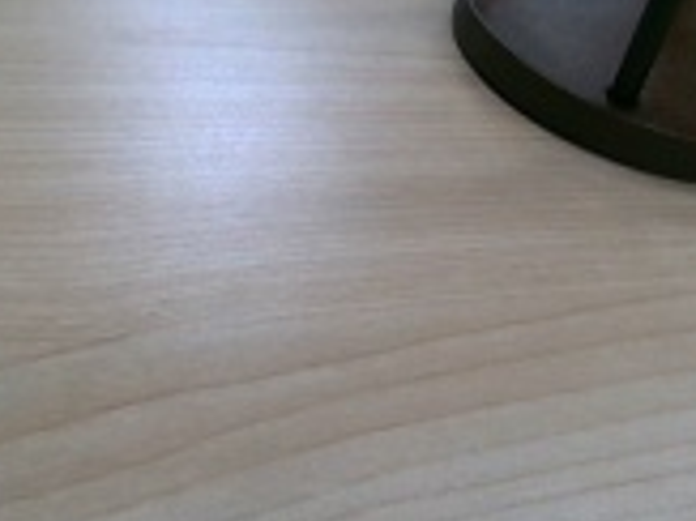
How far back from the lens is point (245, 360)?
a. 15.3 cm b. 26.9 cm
a

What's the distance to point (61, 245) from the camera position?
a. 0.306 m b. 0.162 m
b

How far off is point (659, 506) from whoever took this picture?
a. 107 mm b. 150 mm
b

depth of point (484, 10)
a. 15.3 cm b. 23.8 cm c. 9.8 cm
b

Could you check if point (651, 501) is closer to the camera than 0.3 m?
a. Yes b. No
a

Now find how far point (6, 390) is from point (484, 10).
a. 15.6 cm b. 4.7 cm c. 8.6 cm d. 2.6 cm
a

